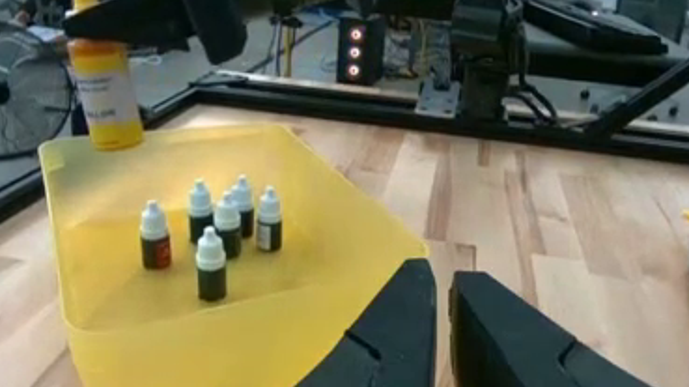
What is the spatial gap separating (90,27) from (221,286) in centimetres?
20.9

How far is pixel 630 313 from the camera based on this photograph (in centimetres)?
49.5

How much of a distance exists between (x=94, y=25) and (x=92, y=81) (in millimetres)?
39

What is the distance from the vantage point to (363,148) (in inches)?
30.98

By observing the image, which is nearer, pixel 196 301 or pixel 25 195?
pixel 196 301

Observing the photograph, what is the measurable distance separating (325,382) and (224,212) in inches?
18.81

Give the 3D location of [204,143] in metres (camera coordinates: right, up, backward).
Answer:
(-0.125, 0.046, -0.556)

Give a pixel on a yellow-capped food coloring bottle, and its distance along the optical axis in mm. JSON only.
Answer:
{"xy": [105, 85], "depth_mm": 431}

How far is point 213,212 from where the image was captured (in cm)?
54.4

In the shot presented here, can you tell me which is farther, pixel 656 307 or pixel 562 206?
pixel 562 206

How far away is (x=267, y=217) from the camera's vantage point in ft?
1.782

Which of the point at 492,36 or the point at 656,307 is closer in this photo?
the point at 656,307

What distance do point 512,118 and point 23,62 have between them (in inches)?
93.55

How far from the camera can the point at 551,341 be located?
73mm

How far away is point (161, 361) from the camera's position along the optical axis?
318mm

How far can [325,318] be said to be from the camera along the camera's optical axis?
13.68 inches

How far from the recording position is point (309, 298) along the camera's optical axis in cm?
33.0

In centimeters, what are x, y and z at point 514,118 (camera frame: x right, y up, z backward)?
(26.7, 11.7, -93.0)
